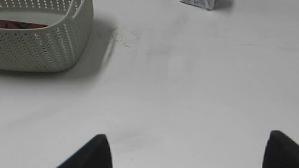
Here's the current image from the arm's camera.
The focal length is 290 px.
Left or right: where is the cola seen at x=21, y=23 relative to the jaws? Left
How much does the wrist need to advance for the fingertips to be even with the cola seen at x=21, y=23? 12.5 inches
